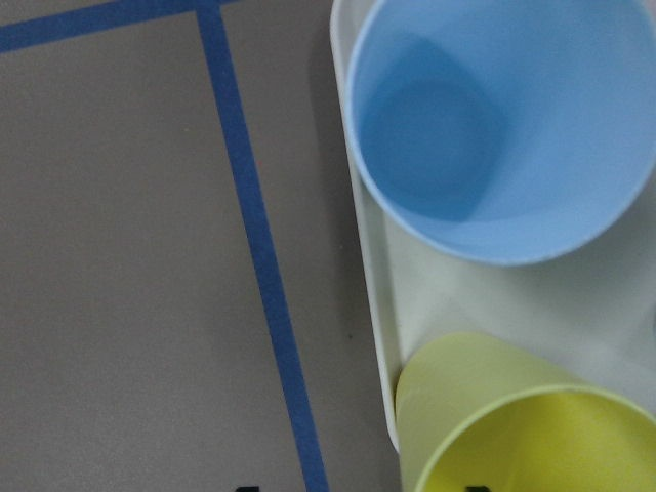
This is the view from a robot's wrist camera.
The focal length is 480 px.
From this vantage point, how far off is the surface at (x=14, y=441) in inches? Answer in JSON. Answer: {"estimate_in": 8.0}
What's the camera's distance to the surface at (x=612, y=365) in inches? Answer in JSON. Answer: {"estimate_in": 8.0}
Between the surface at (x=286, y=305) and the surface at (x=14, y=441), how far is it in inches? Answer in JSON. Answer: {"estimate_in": 5.1}
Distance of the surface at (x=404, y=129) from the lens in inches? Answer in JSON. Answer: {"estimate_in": 7.4}
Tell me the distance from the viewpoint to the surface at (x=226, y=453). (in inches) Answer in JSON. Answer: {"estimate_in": 8.1}
